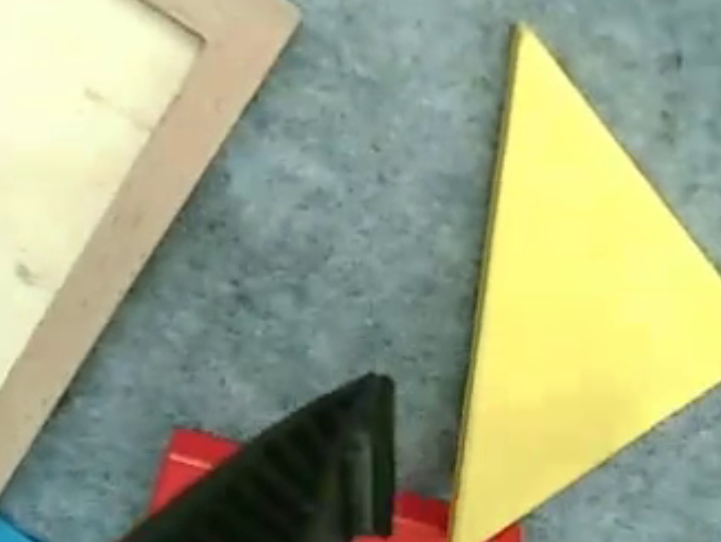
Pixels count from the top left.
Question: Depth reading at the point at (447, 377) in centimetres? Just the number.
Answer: 17.9

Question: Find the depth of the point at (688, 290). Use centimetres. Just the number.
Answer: 15.8

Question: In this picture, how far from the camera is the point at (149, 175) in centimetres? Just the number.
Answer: 15.9

